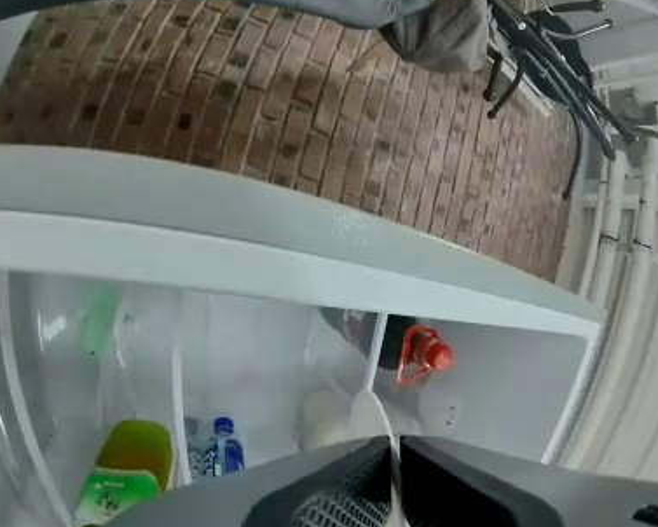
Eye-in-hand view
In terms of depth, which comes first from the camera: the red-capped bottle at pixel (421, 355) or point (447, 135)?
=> red-capped bottle at pixel (421, 355)
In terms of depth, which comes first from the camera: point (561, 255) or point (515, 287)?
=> point (515, 287)
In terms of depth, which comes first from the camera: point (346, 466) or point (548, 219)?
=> point (346, 466)
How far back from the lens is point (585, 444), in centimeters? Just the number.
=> 69.0
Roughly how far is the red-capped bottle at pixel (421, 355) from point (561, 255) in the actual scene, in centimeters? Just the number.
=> 142.4
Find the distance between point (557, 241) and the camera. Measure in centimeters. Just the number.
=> 105.5
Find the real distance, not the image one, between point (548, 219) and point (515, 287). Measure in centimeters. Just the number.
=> 130.0
